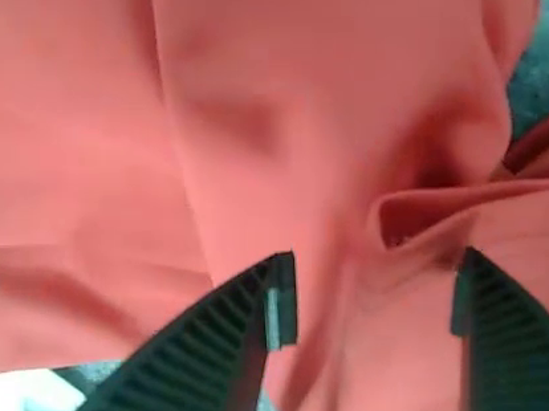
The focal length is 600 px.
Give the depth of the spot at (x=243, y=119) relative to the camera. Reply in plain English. In camera coordinates, the spot at (x=243, y=119) has a depth of 0.148m.
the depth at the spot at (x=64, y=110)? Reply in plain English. The estimated depth of the spot at (x=64, y=110) from the camera is 0.157m.
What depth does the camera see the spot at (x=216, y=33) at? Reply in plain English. The camera sees the spot at (x=216, y=33) at a depth of 0.145m.
